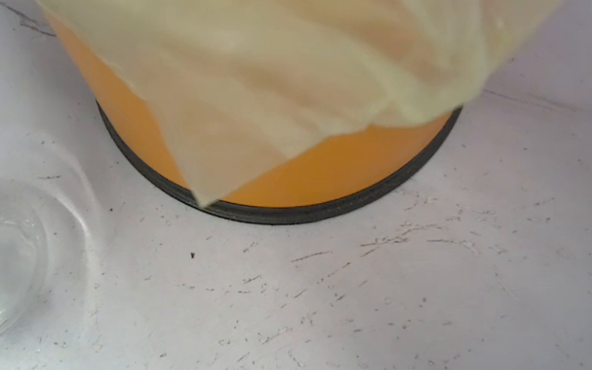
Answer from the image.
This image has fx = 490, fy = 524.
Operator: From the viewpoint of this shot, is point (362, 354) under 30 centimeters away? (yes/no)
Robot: yes
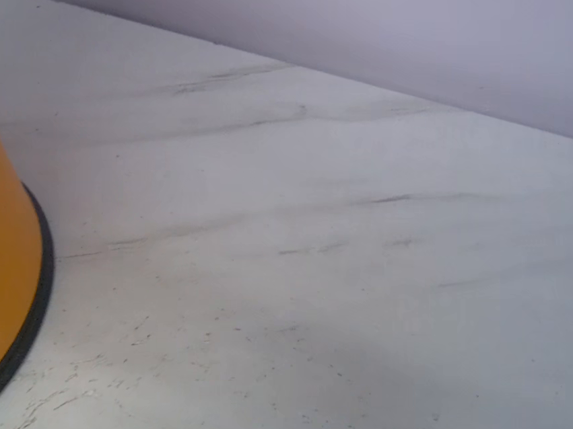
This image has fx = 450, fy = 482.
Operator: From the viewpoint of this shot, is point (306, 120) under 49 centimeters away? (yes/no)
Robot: yes
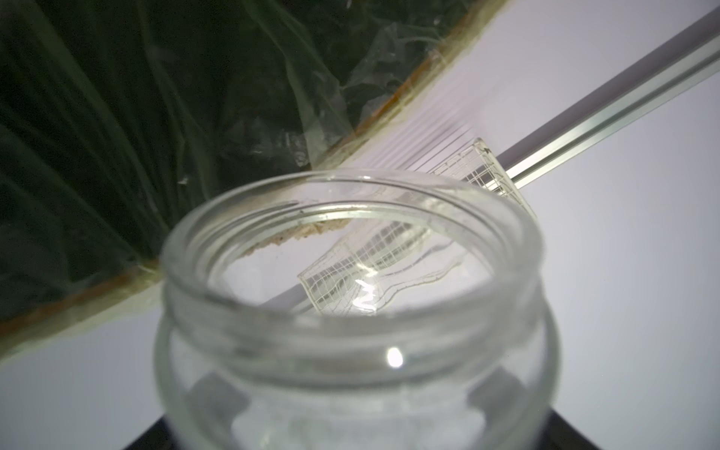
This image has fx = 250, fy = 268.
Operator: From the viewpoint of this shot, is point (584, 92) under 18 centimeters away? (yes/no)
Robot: no
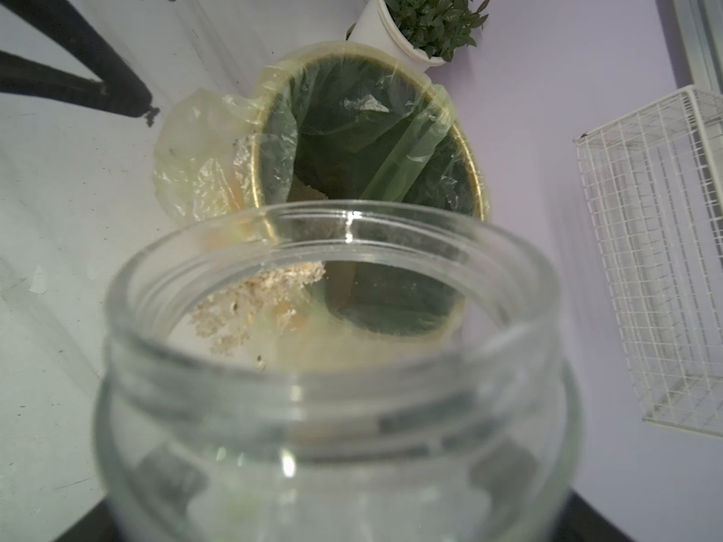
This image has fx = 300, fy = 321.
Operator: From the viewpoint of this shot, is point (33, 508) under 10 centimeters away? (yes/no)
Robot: no
